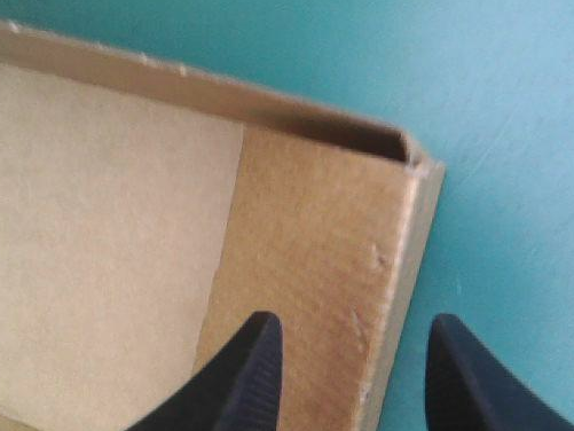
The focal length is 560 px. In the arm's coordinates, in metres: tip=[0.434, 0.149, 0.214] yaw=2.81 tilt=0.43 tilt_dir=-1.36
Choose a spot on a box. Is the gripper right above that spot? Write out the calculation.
Box: pixel (166, 202)
Going straight down, the gripper lands at: (419, 279)
Error right in the picture ~ -0.123 m
Error up in the picture ~ 0.033 m
Picture right, in the arm's axes = (cos(yaw), sin(yaw)) = (cos(2.81), sin(2.81)) = (-0.946, 0.326)
Picture up, in the arm's axes = (-sin(yaw), cos(yaw)) = (-0.326, -0.946)
Move = error right * picture right + error up * picture up = -0.123 * (-0.946, 0.326) + 0.033 * (-0.326, -0.946) = (0.106, -0.071) m
Target = tip + move = (0.434, 0.149) + (0.106, -0.071) = (0.540, 0.078) m
Length of the move = sqrt(0.106**2 + (-0.071)**2) = 0.128 m
Lined up (within 0.02 m)? 0.128 >= 0.02, so no
